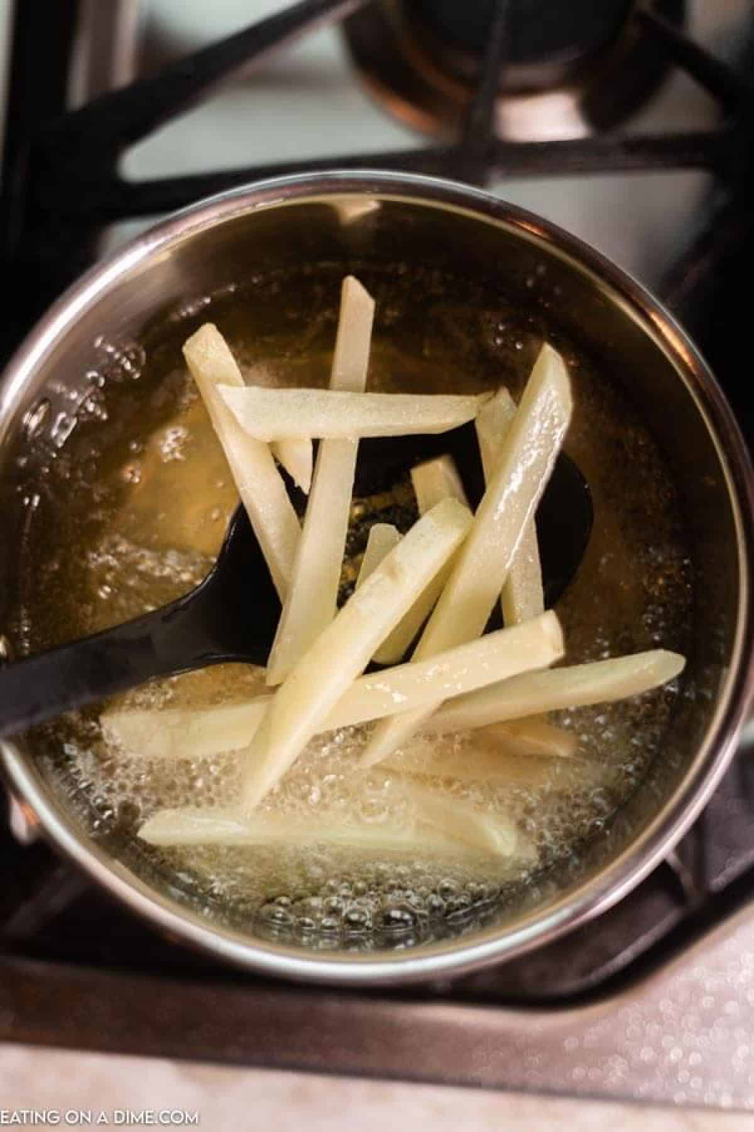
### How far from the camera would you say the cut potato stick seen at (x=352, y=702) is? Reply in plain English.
The cut potato stick seen at (x=352, y=702) lies at roughly 0.406 metres from the camera.

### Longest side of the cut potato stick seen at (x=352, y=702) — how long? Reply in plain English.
Physically, the cut potato stick seen at (x=352, y=702) is about 0.105 metres in length.

